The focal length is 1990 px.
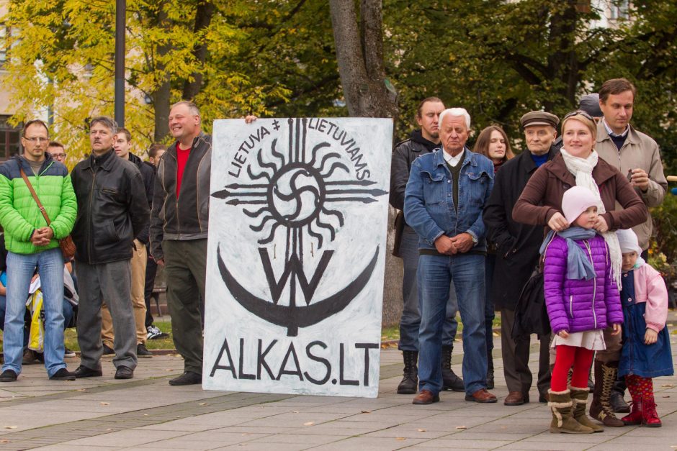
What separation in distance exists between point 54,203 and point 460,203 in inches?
165

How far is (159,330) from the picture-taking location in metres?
23.5

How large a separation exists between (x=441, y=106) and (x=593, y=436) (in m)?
4.59

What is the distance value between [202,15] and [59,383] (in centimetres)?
2714

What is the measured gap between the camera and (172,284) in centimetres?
1595

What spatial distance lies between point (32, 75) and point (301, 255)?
89.7 feet

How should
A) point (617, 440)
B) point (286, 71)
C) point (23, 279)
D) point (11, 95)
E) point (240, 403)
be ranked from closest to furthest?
point (617, 440), point (240, 403), point (23, 279), point (11, 95), point (286, 71)

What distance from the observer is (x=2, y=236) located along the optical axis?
737 inches

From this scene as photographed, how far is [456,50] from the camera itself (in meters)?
45.5

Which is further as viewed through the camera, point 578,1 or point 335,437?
point 578,1

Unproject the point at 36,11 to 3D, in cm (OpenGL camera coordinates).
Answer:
(-585, 414, -3858)

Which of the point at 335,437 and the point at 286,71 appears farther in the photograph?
the point at 286,71

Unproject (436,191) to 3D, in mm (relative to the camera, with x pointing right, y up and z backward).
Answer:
(667, 231, -13621)

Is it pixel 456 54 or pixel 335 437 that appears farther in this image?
pixel 456 54

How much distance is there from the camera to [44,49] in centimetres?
3958

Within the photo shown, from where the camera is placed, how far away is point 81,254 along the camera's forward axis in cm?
1656

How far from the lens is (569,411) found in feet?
36.8

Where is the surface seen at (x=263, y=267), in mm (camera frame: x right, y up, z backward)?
(-548, -313, -14657)

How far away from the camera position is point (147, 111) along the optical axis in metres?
42.4

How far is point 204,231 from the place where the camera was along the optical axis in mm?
15617

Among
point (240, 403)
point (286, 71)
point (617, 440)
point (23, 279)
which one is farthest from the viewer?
point (286, 71)

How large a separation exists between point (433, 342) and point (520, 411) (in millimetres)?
1096

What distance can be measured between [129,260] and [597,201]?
20.2 feet
